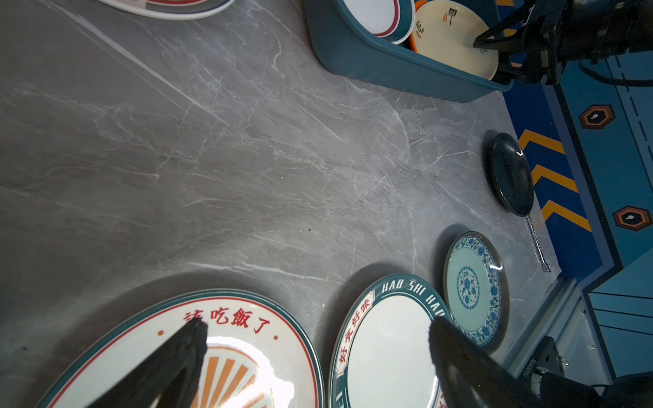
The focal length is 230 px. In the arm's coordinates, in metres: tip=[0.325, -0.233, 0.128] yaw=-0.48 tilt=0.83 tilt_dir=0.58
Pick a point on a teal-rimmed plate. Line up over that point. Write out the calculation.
Teal-rimmed plate: at (382, 366)
Spot straight below the gripper: (255, 298)
Gap right in the picture ≈ 0.139 m
Gap up in the picture ≈ -0.074 m
Picture right, in the arm's axes = (cos(yaw), sin(yaw)) = (cos(-0.48), sin(-0.48)) = (0.887, -0.462)
Picture up, in the arm's axes = (-sin(yaw), cos(yaw)) = (0.462, 0.887)
Move = gap right × picture right + gap up × picture up = 0.139 × (0.887, -0.462) + (-0.074) × (0.462, 0.887) = (0.089, -0.130) m
Target = tip + move = (0.325, -0.233) + (0.089, -0.130) = (0.414, -0.363) m
Distance to move = √(0.089² + (-0.130)²) = 0.158 m
Lined up to begin with (within 0.02 m)? 0.158 ≥ 0.02, so no
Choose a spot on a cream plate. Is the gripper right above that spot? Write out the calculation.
Cream plate: at (262, 366)
Spot straight below the gripper: (255, 298)
Gap right in the picture ≈ 0.012 m
Gap up in the picture ≈ -0.051 m
Picture right, in the arm's axes = (cos(yaw), sin(yaw)) = (cos(-0.48), sin(-0.48)) = (0.887, -0.462)
Picture up, in the arm's axes = (-sin(yaw), cos(yaw)) = (0.462, 0.887)
Move = gap right × picture right + gap up × picture up = 0.012 × (0.887, -0.462) + (-0.051) × (0.462, 0.887) = (-0.013, -0.051) m
Target = tip + move = (0.325, -0.233) + (-0.013, -0.051) = (0.312, -0.284) m
Distance to move = √((-0.013)² + (-0.051)²) = 0.053 m
Lined up (within 0.02 m)? 0.053 ≥ 0.02, so no
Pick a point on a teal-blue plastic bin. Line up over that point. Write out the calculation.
Teal-blue plastic bin: at (357, 55)
Spot straight below the gripper: (255, 298)
Gap right in the picture ≈ 0.083 m
Gap up in the picture ≈ 0.219 m
Picture right, in the arm's axes = (cos(yaw), sin(yaw)) = (cos(-0.48), sin(-0.48)) = (0.887, -0.462)
Picture up, in the arm's axes = (-sin(yaw), cos(yaw)) = (0.462, 0.887)
Move = gap right × picture right + gap up × picture up = 0.083 × (0.887, -0.462) + 0.219 × (0.462, 0.887) = (0.175, 0.156) m
Target = tip + move = (0.325, -0.233) + (0.175, 0.156) = (0.500, -0.077) m
Distance to move = √(0.175² + 0.156²) = 0.234 m
Lined up to begin with (within 0.02 m)? 0.234 ≥ 0.02, so no
